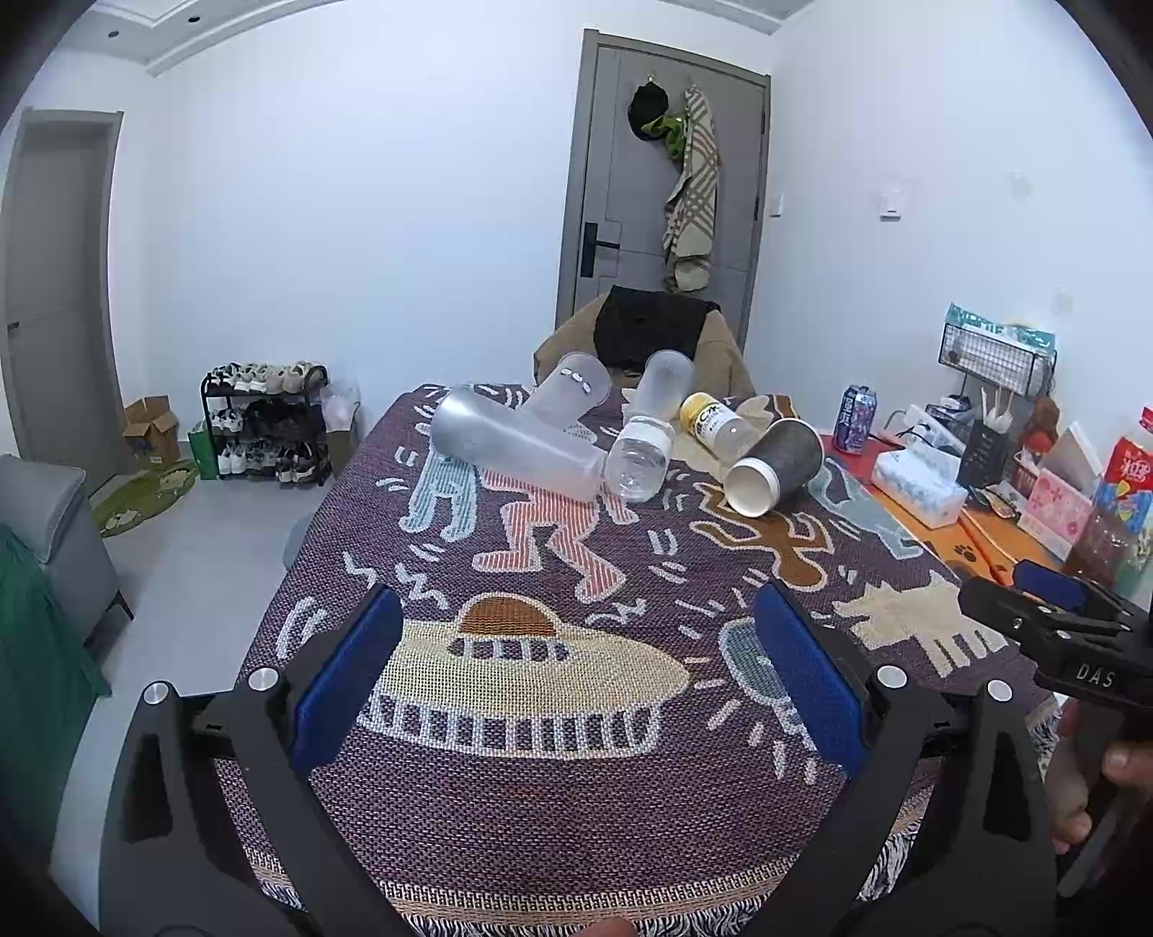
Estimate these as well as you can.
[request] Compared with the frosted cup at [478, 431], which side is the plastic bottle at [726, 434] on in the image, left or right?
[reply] right
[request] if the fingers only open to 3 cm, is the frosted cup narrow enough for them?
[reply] no
